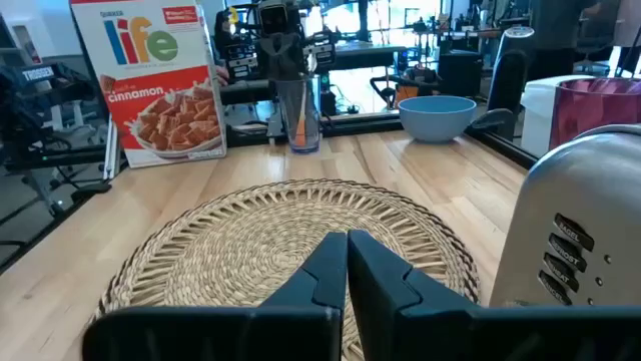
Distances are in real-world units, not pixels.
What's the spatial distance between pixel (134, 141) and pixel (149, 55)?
16.7 centimeters.

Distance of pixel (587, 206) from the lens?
12.4 centimeters.

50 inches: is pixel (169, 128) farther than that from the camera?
No.

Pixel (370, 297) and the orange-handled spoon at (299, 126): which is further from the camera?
The orange-handled spoon at (299, 126).

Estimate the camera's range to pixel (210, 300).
29.6 centimeters.

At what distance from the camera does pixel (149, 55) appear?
57.5 centimeters.

